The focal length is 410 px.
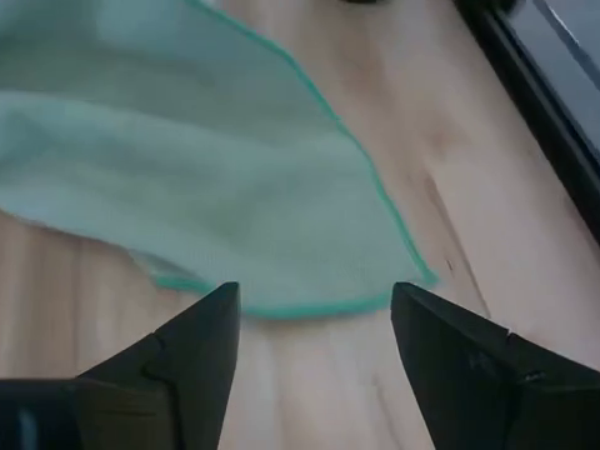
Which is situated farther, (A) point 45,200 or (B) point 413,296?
(A) point 45,200

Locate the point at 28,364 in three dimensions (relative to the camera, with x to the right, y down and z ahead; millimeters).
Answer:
(-138, 71, 196)

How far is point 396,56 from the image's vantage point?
13.46 inches

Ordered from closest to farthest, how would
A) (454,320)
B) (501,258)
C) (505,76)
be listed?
1. (454,320)
2. (501,258)
3. (505,76)

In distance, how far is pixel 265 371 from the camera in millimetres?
210

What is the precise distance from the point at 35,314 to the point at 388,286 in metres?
0.197

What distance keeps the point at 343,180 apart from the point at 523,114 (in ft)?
0.540

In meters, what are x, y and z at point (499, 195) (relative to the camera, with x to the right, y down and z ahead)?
(0.137, -0.020, 0.284)

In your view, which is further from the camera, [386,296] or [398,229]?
[398,229]

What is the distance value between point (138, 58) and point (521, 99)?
0.296m

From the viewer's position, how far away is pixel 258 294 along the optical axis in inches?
9.03

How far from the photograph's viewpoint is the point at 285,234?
0.819 ft

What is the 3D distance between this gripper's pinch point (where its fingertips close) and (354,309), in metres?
0.129

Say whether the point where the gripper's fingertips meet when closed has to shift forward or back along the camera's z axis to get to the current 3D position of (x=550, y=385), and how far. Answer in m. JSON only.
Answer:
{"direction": "back", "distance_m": 0.051}

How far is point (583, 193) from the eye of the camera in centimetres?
28.6

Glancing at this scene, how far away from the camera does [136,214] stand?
243mm

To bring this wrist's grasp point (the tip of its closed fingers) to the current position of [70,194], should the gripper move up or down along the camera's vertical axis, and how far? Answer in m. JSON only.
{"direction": "up", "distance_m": 0.038}

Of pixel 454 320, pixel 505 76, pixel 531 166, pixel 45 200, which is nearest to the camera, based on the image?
pixel 454 320

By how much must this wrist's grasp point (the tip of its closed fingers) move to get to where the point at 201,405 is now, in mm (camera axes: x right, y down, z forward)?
(-22, 12, -40)

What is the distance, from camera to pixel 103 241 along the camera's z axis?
0.232 meters

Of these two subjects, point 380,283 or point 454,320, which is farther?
point 380,283

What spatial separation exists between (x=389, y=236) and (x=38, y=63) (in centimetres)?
27.1

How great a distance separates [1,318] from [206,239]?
0.381 ft

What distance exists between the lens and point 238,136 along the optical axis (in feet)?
0.923

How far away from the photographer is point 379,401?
210 mm

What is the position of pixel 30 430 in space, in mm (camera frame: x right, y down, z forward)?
(-24, 18, 34)

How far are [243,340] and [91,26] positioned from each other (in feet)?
0.795
